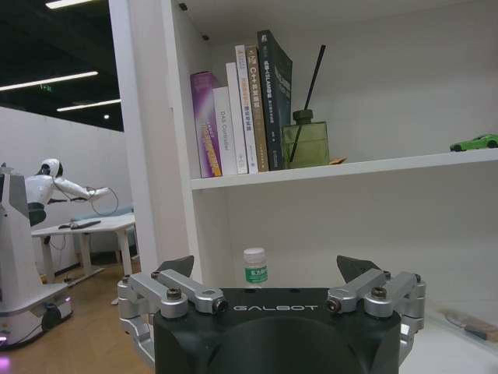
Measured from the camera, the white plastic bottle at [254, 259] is 0.55m away.
